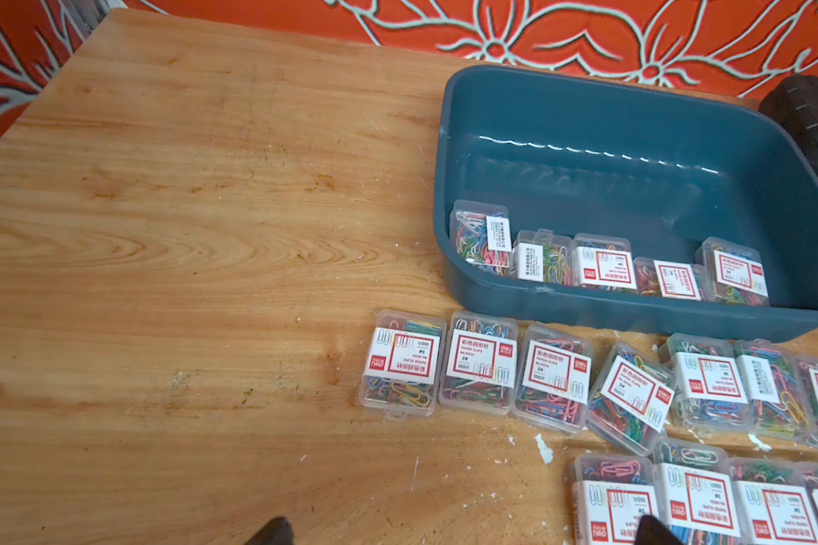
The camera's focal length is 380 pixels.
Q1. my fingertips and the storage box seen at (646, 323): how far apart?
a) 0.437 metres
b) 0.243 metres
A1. b

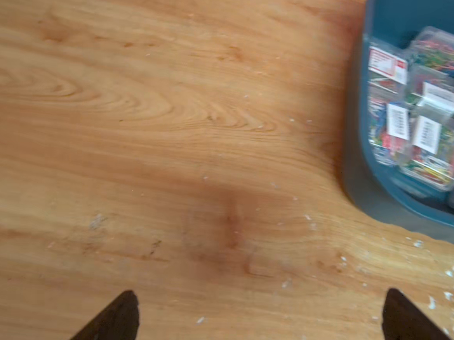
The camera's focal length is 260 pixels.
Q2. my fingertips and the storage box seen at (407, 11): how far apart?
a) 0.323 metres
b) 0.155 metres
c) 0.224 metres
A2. a

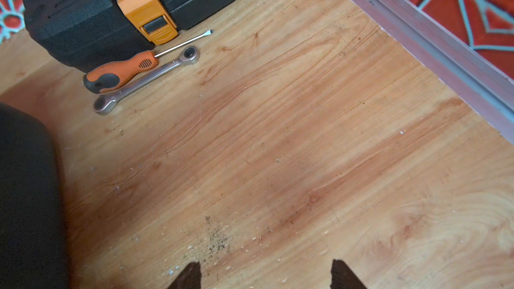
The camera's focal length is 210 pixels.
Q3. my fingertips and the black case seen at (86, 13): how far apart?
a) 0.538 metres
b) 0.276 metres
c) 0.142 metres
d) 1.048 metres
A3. b

